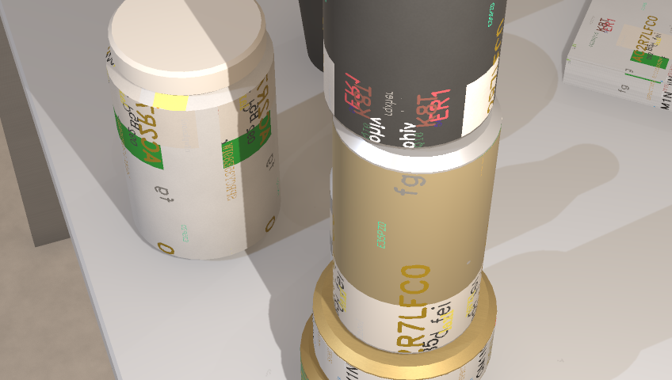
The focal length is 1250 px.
**Question:** Could you estimate how far the jar at pixel 196,123 is from the camera in metres? Use a full sentence.
**Answer:** The distance from the camera to the jar at pixel 196,123 is 0.600 metres.

**Question:** Measure the jar at pixel 196,123 to the can at pixel 410,236, straight line. [metres] Use a full sentence.
**Answer:** Taking depth into account, the jar at pixel 196,123 and the can at pixel 410,236 are 0.155 metres apart.

**Question:** Measure the point at 337,86 to the point at 355,335, straight line. [metres] Use a full sentence.
**Answer:** Between the point at 337,86 and the point at 355,335, the distance is 0.139 metres.

**Question:** between the point at 528,305 and the can at pixel 410,236 which is further from camera
Use a full sentence.
**Answer:** For the point at 528,305 versus the can at pixel 410,236, the deeper object is the point at 528,305.

